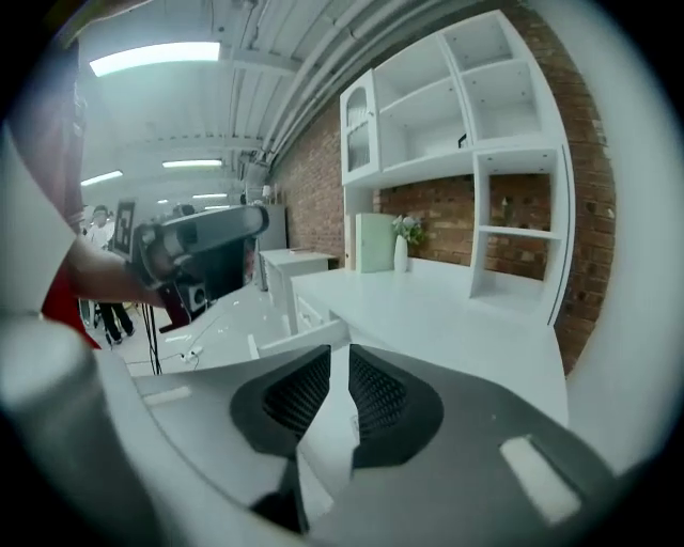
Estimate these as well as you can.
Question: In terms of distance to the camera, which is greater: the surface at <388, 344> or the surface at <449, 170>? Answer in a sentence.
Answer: Ranking the surface at <388, 344> and the surface at <449, 170> by depth, the farther comes out as the surface at <449, 170>.

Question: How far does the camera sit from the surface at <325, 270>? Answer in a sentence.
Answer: The surface at <325, 270> appears at a camera distance of 61.9 in.

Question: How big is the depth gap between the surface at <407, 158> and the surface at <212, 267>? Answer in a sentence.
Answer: The depth gap between the surface at <212, 267> and the farther surface at <407, 158> is 24.8 in.

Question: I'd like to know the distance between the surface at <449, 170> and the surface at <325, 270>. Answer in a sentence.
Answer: Going straight from the surface at <449, 170> to the surface at <325, 270> covers 50.0 in.

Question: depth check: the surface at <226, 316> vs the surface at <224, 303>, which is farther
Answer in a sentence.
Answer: Of the two, the surface at <226, 316> and the surface at <224, 303>, the farther is the surface at <224, 303>.

